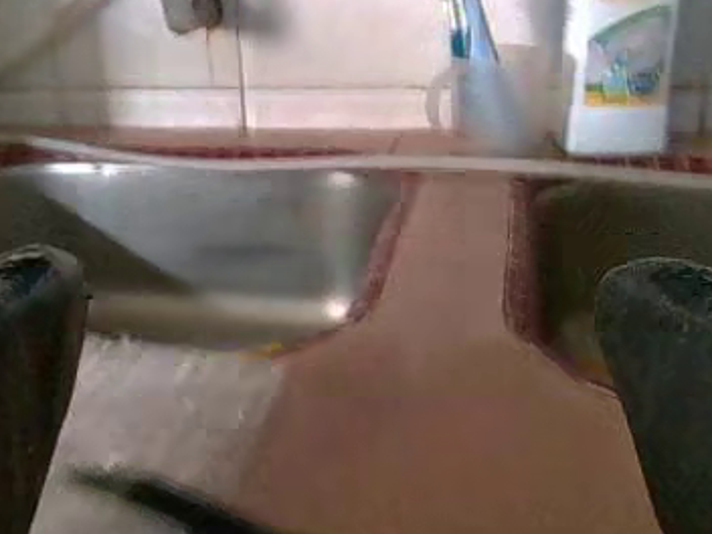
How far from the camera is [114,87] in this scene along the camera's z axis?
2.419 ft

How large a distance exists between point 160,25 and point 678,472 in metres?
0.694

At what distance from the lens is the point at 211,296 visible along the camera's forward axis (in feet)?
2.285

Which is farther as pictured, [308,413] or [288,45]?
[288,45]

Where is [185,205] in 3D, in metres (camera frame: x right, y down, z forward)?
(-0.144, -0.052, 0.671)

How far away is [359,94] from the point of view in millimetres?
696

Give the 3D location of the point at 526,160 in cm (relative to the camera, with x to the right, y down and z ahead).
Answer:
(11.7, -7.4, 57.4)

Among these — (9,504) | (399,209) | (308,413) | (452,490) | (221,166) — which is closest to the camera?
(9,504)

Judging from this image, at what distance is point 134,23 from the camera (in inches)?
27.91

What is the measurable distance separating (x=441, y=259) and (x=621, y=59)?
232mm

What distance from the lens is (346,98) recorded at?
699mm

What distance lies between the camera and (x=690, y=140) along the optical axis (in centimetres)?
63.0

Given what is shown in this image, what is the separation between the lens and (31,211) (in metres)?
0.692

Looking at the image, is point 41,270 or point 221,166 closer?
point 41,270

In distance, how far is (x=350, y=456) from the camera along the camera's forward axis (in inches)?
11.22

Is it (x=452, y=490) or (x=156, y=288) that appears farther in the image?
(x=156, y=288)

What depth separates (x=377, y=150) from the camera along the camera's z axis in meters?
0.649

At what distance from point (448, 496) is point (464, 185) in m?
0.326

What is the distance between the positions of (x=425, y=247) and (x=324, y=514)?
230mm

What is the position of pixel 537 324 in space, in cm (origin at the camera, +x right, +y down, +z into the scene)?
(8.2, 2.6, 38.4)

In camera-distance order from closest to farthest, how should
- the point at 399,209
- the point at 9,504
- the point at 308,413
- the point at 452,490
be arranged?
the point at 9,504 → the point at 452,490 → the point at 308,413 → the point at 399,209

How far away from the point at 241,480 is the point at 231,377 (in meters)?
0.055

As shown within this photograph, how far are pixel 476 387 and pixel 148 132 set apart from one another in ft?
1.654
